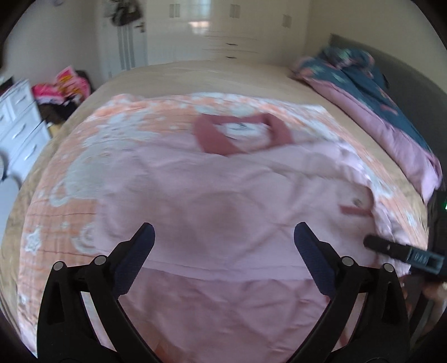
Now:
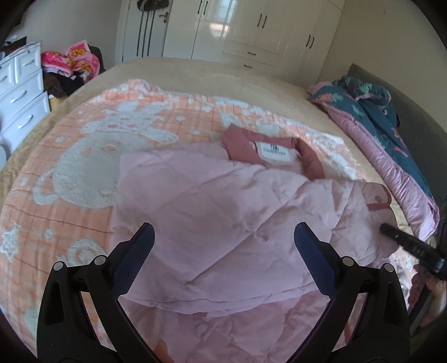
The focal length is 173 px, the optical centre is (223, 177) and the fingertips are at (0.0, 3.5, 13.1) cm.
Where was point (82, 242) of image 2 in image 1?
[90, 224]
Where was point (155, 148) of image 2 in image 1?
[141, 146]
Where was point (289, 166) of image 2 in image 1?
[257, 138]
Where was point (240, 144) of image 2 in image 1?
[208, 129]
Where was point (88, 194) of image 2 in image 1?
[92, 190]
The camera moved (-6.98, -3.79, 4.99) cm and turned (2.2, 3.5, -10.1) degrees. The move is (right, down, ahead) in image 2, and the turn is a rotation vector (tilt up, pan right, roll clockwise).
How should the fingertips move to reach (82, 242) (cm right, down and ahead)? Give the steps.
Match in image 1: (90, 224)
Lens distortion: too large to triangulate
Estimated depth ≈ 15.4 cm
Right of the camera ≈ -18.2 cm
Down from the camera ≈ 8.4 cm
From the fingertips = (right, down, depth) − fingertips = (-18.2, 8.4, 15.4) − (0.0, 3.5, 13.1) = (-18.2, 4.9, 2.3) cm
Is that point where the fingertips would close? no
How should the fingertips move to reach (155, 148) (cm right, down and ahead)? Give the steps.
Match in image 1: (141, 146)
Lens distortion: too large to triangulate
Estimated depth ≈ 31.1 cm
Right of the camera ≈ -13.2 cm
Down from the camera ≈ -5.8 cm
From the fingertips = (right, down, depth) − fingertips = (-13.2, -5.8, 31.1) − (0.0, 3.5, 13.1) = (-13.2, -9.3, 18.0) cm
Is that point where the fingertips would close? no
